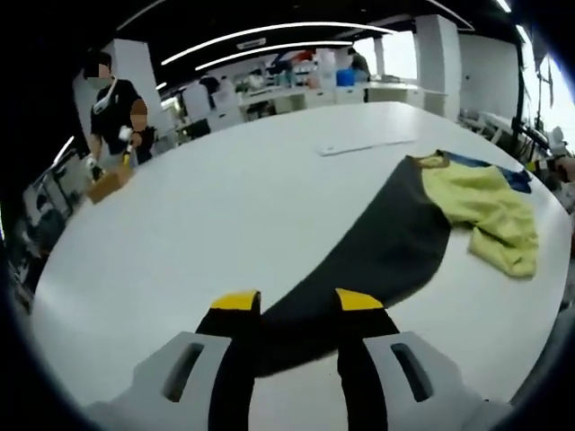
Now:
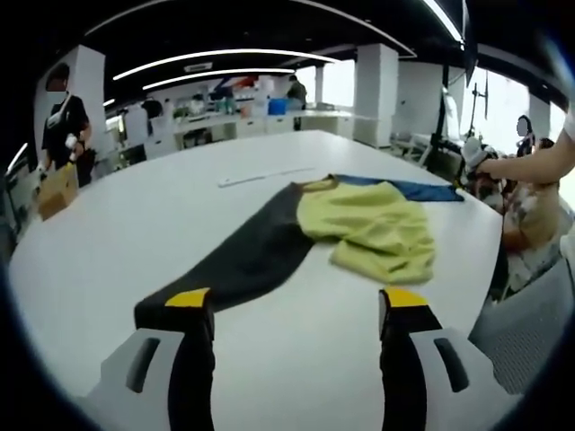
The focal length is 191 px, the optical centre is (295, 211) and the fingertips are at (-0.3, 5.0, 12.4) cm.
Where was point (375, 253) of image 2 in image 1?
[501, 244]
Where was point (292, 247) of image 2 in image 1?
[433, 231]
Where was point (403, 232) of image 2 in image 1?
[516, 223]
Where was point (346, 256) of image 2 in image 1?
[482, 246]
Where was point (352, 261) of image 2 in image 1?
[487, 251]
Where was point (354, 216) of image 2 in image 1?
[481, 201]
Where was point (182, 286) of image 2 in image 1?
[324, 279]
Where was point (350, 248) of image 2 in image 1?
[483, 236]
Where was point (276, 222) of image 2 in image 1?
[415, 201]
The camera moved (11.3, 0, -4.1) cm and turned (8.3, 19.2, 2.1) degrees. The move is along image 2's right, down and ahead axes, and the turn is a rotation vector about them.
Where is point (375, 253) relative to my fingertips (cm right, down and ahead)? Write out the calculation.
Match in image 1: (501, 244)
Lens distortion: too large to triangulate
Depth by eye ≈ 26.1 cm
Right of the camera ≈ 11.8 cm
Down from the camera ≈ 6.2 cm
Offset = (right, down, depth) - fingertips = (11.8, 6.2, 26.1) - (-0.3, 5.0, 12.4) = (12.1, 1.2, 13.7) cm
Between the fingers? no
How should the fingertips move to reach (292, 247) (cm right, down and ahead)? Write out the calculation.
Match in image 1: (433, 231)
Lens distortion: too large to triangulate
Depth by eye ≈ 28.1 cm
Right of the camera = (x - centre x) * depth / focal length = (292 - 295) * 28.1 / 191 = -0.4 cm
Down from the camera = (y - centre y) * depth / focal length = (247 - 211) * 28.1 / 191 = 5.3 cm
Offset = (right, down, depth) - fingertips = (-0.4, 5.3, 28.1) - (-0.3, 5.0, 12.4) = (-0.1, 0.3, 15.7) cm
Between the fingers? no
